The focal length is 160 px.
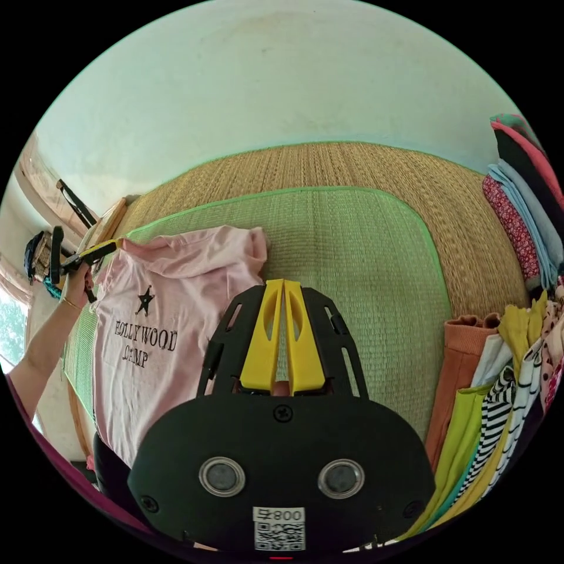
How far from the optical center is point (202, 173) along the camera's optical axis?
0.497m

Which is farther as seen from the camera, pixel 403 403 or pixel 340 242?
pixel 340 242

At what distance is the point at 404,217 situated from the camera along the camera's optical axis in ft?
0.892

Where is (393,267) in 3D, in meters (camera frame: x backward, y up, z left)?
(-0.240, 0.034, -0.184)

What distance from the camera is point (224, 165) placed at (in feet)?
1.583

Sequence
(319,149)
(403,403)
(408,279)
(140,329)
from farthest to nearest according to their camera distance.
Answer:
(319,149), (140,329), (408,279), (403,403)

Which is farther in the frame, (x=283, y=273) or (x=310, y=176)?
(x=310, y=176)

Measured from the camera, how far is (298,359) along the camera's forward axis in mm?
69

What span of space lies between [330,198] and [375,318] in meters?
0.264

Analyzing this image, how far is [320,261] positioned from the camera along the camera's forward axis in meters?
0.270

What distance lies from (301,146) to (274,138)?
110 millimetres

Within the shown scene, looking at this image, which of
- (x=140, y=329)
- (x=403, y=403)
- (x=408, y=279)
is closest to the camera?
(x=403, y=403)

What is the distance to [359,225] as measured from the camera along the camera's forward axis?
0.283 meters

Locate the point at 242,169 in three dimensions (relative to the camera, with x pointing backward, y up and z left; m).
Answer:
(-0.446, 0.380, 0.135)

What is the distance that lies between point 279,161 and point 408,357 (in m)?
0.580

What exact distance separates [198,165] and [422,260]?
32.84 inches

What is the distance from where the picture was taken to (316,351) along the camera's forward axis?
2.83 inches

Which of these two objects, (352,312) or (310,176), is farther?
(310,176)

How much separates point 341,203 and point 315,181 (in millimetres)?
105

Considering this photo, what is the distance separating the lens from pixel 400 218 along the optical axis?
0.273 meters

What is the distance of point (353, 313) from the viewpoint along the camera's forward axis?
0.748ft

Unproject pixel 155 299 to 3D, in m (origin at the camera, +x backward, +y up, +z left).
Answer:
(-0.316, -0.028, 0.298)

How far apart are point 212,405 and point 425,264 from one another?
343 millimetres
